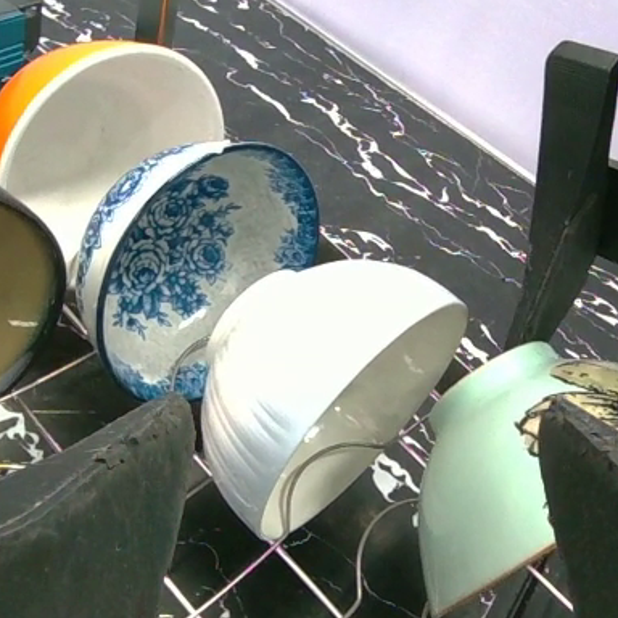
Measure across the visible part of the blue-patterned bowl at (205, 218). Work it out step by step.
True size ≈ 10.9 cm
Opposite edges: (102, 357), (274, 149)
Size in pixels = √((274 − 102)² + (357 − 149)²) = 270 px
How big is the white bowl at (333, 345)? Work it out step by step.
True size ≈ 10.2 cm
Opposite edges: (216, 480), (405, 267)
Size in pixels = √((405 − 216)² + (480 − 267)²) = 285 px
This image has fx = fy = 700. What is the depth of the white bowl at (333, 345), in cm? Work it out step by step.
Distance from the camera = focal length × true size ÷ size in pixels = 700 × 10.2 ÷ 285 = 25.1 cm
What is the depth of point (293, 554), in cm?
32.4
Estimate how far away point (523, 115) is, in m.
0.698
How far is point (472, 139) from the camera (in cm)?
67.5
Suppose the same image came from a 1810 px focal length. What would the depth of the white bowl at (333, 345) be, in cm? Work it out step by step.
Distance from the camera = focal length × true size ÷ size in pixels = 1810 × 10.2 ÷ 285 = 64.8 cm
